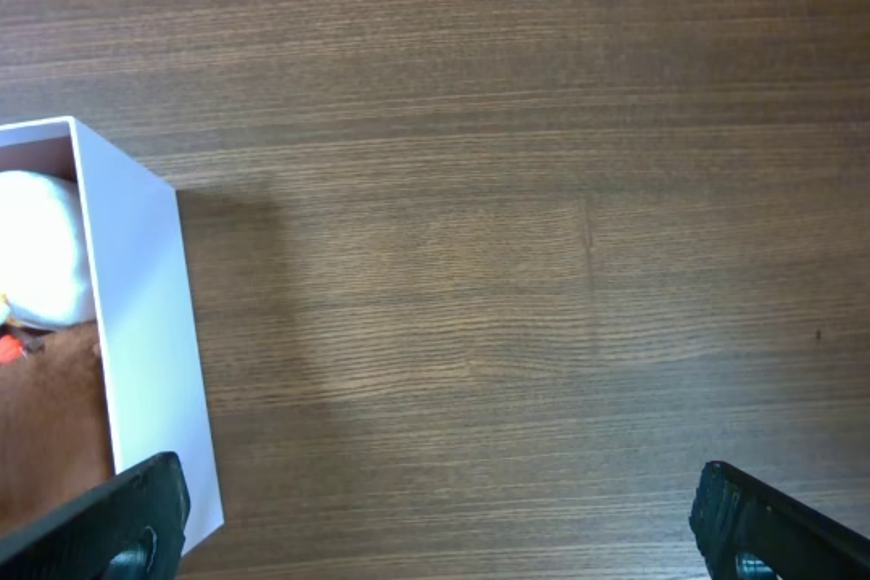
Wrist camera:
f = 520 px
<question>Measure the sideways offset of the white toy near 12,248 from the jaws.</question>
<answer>left by 18.7 cm</answer>
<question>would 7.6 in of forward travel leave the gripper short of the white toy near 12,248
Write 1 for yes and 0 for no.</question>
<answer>0</answer>
